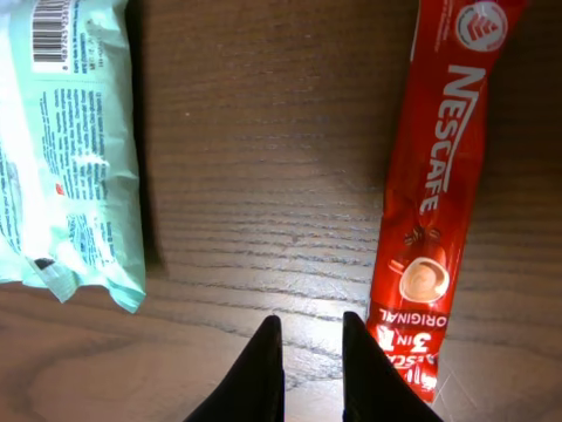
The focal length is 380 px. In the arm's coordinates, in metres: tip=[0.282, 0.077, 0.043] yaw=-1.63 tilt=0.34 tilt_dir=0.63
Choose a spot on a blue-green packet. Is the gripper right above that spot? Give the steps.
Blue-green packet: pixel (36, 52)
Going straight down, the gripper lands at: (337, 274)
Gap right in the image ≈ -0.107 m
Gap up in the image ≈ 0.083 m
Image right, in the arm's axes = (cos(yaw), sin(yaw)) = (cos(-1.63), sin(-1.63)) = (-0.059, -0.998)
Image up, in the arm's axes = (-sin(yaw), cos(yaw)) = (0.998, -0.059)
Move = gap right * image right + gap up * image up = -0.107 * (-0.059, -0.998) + 0.083 * (0.998, -0.059) = (0.089, 0.102) m
Target = tip + move = (0.282, 0.077) + (0.089, 0.102) = (0.371, 0.179) m
Distance to move = sqrt(0.089^2 + 0.102^2) = 0.135 m
Lined up (within 0.02 m)? 0.135 >= 0.02, so no
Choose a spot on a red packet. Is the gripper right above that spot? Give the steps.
Red packet: pixel (466, 27)
Going straight down, the gripper lands at: (337, 274)
Gap right in the image ≈ 0.038 m
Gap up in the image ≈ 0.083 m
Image right, in the arm's axes = (cos(yaw), sin(yaw)) = (cos(-1.63), sin(-1.63)) = (-0.059, -0.998)
Image up, in the arm's axes = (-sin(yaw), cos(yaw)) = (0.998, -0.059)
Move = gap right * image right + gap up * image up = 0.038 * (-0.059, -0.998) + 0.083 * (0.998, -0.059) = (0.081, -0.043) m
Target = tip + move = (0.282, 0.077) + (0.081, -0.043) = (0.363, 0.034) m
Distance to move = sqrt(0.081^2 + (-0.043)^2) = 0.092 m
Lined up (within 0.02 m)? 0.092 >= 0.02, so no
